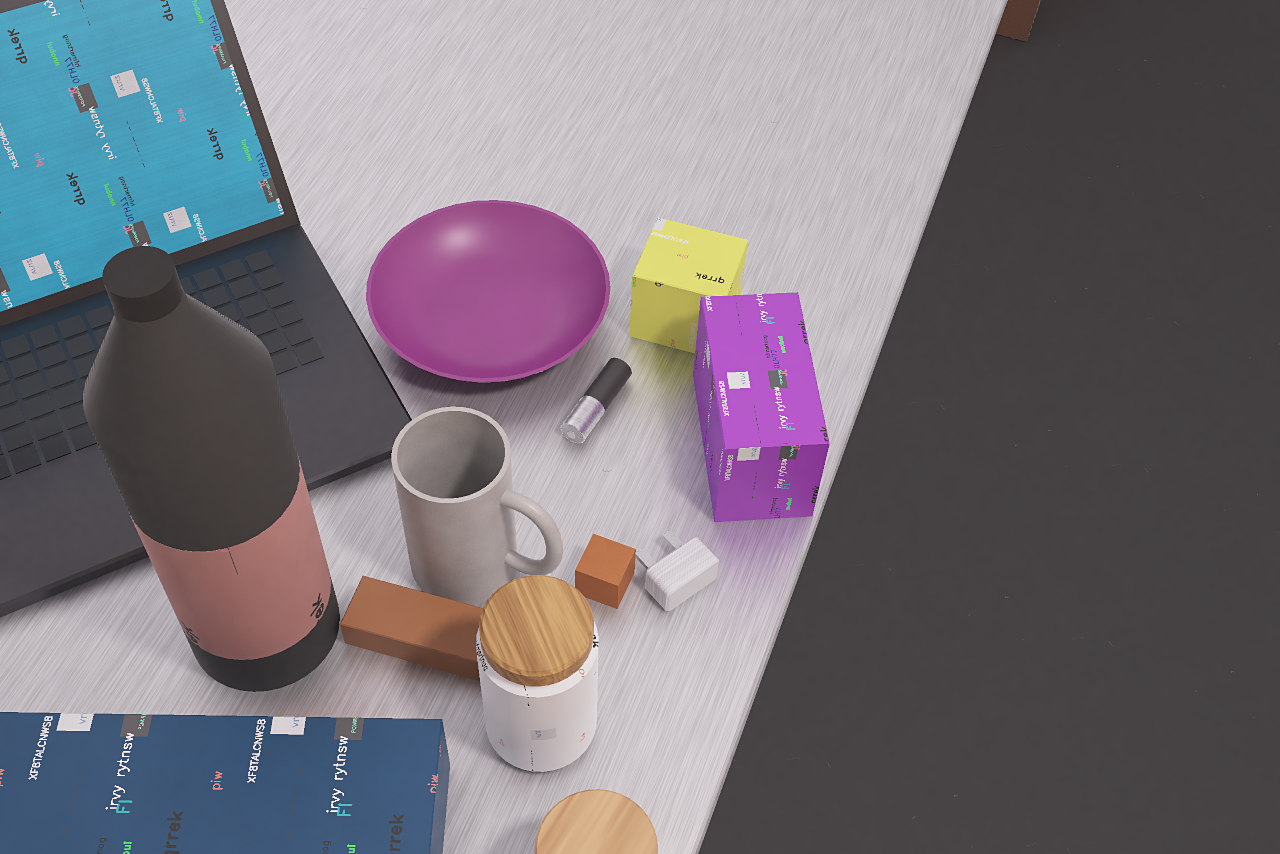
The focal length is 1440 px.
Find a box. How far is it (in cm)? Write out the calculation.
Position in the image: (682, 281)
Edge pixels: (671, 346), (700, 228)
Span in the image = √((700 − 671)² + (346 − 228)²) = 122 px
Real span ≈ 8.3 cm
Depth = focal length × real span / span in the image = 1440 × 8.3 / 122 = 98.0 cm
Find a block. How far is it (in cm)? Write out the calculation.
Position in the image: (605, 571)
Edge pixels: (579, 561), (630, 580)
Span in the image = √((630 − 579)² + (580 − 561)²) = 54 px
Real span ≈ 3.3 cm
Depth = focal length × real span / span in the image = 1440 × 3.3 / 54 = 88.0 cm
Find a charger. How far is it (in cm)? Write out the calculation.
Position in the image: (678, 571)
Edge pixels: (645, 586), (704, 545)
Span in the image = √((704 − 645)² + (586 − 545)²) = 72 px
Real span ≈ 4.4 cm
Depth = focal length × real span / span in the image = 1440 × 4.4 / 72 = 88.0 cm
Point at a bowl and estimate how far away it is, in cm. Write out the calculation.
Position in the image: (488, 291)
Edge pixels: (366, 291), (609, 291)
Span in the image = 609 − 366 = 243 px
Real span ≈ 16.7 cm
Depth = focal length × real span / span in the image = 1440 × 16.7 / 243 = 99.0 cm
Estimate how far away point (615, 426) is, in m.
0.963
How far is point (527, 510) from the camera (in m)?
0.807
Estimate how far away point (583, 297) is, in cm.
101.0
